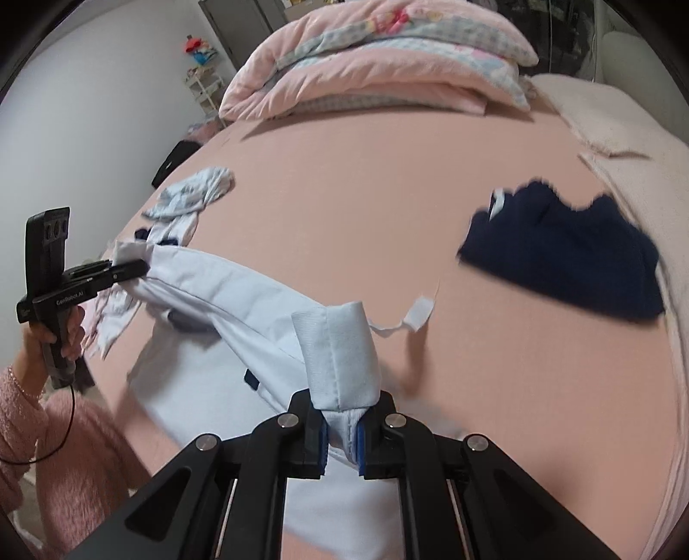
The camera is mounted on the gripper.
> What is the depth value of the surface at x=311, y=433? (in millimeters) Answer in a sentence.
The surface at x=311, y=433 appears at a camera distance of 76 mm.
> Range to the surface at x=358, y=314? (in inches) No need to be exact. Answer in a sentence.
The estimated depth of the surface at x=358, y=314 from the camera is 4 in.
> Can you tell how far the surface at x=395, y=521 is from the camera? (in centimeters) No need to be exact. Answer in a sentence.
The surface at x=395, y=521 lies at roughly 14 cm from the camera.
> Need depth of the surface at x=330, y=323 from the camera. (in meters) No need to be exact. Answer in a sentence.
The depth of the surface at x=330, y=323 is 0.09 m.
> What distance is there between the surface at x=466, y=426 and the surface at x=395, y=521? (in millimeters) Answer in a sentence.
Going straight from the surface at x=466, y=426 to the surface at x=395, y=521 covers 85 mm.
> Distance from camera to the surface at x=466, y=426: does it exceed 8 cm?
yes
